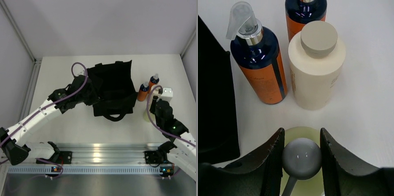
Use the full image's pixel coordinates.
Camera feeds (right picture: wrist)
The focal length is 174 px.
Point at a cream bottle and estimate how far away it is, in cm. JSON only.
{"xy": [315, 75], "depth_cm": 19.7}
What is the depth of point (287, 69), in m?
0.34
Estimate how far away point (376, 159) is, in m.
0.29
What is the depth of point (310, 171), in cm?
11.6
